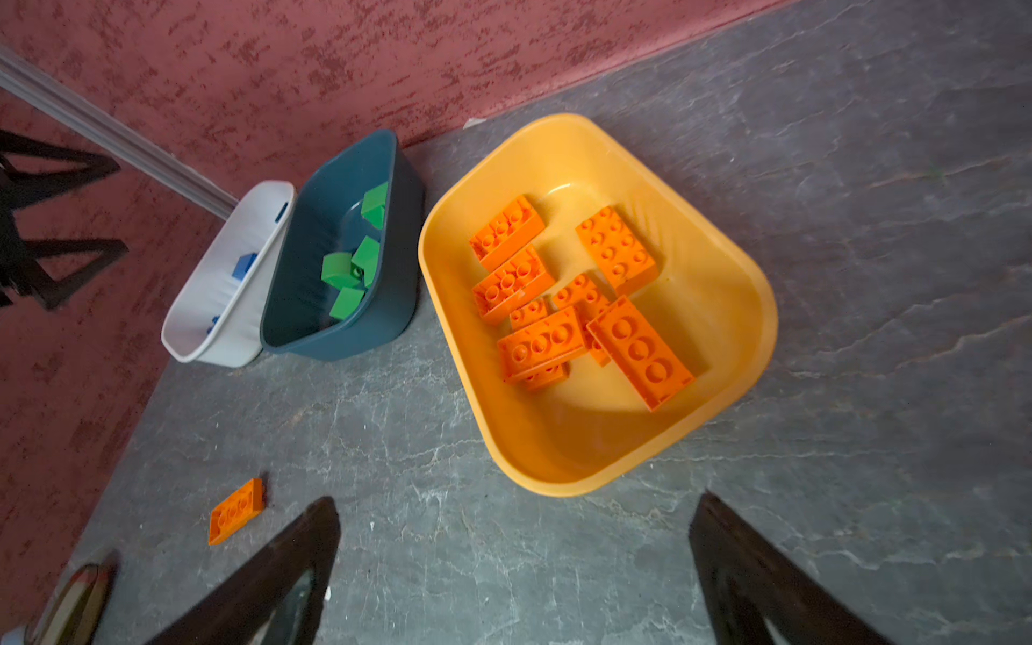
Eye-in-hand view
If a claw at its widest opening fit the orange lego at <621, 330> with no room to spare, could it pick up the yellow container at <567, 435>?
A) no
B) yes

A

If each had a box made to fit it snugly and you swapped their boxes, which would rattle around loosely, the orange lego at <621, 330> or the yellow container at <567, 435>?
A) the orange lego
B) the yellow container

A

